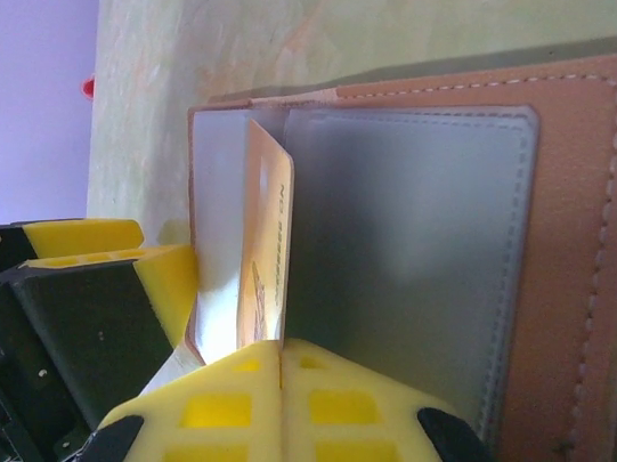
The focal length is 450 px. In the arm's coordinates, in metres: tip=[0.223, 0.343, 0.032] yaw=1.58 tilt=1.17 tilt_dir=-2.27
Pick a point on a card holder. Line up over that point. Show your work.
Card holder: pixel (576, 258)
Spot straight below the gripper: (353, 354)
Offset right in the picture ≈ 0.051 m
Offset up in the picture ≈ 0.019 m
Picture right, in the arm's axes = (cos(yaw), sin(yaw)) = (cos(1.58), sin(1.58)) = (-0.009, 1.000)
Picture up, in the arm's axes = (-sin(yaw), cos(yaw)) = (-1.000, -0.009)
Move = offset right × picture right + offset up × picture up = 0.051 × (-0.009, 1.000) + 0.019 × (-1.000, -0.009) = (-0.019, 0.051) m
New position = tip + move = (0.223, 0.343) + (-0.019, 0.051) = (0.204, 0.394) m
Length of the move = √((-0.019)² + 0.051²) = 0.054 m
Lined up already (within 0.02 m)? 0.054 ≥ 0.02, so no
